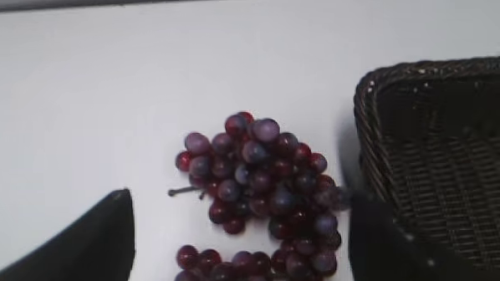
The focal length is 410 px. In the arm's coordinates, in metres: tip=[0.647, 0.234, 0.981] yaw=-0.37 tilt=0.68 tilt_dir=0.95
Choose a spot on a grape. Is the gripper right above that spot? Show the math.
Grape: pixel (257, 212)
Where the gripper would land: (183, 231)
Gap right in the image ≈ 0.058 m
Gap up in the image ≈ 0.015 m
Image right, in the arm's axes = (cos(yaw), sin(yaw)) = (cos(-0.37), sin(-0.37)) = (0.932, -0.362)
Image up, in the arm's axes = (-sin(yaw), cos(yaw)) = (0.362, 0.932)
Move = gap right * image right + gap up * image up = 0.058 * (0.932, -0.362) + 0.015 * (0.362, 0.932) = (0.059, -0.007) m
New position = tip + move = (0.647, 0.234) + (0.059, -0.007) = (0.706, 0.227) m
Length of the move = sqrt(0.059^2 + (-0.007)^2) = 0.059 m
Lined up (within 0.02 m)? 0.059 >= 0.02, so no
